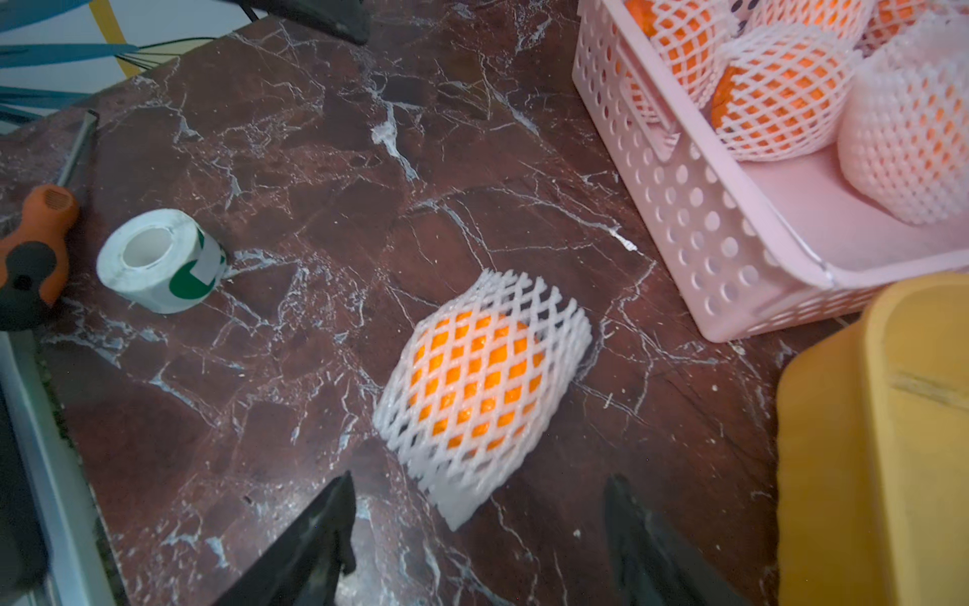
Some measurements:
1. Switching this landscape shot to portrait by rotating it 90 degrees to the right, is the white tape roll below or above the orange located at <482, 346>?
Above.
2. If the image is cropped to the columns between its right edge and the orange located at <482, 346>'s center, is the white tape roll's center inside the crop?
No.
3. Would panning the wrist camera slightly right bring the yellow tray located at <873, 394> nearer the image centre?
Yes.
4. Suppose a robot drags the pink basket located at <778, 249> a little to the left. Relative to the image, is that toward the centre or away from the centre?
Toward the centre.
